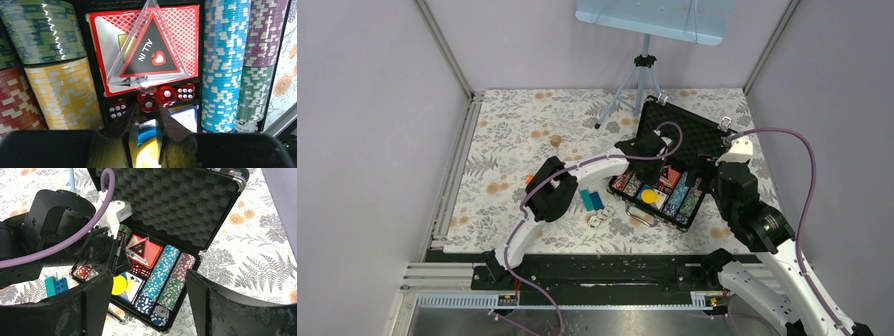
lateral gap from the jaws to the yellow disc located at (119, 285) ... Left 74 millimeters
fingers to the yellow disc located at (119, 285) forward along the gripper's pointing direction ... 97 millimeters
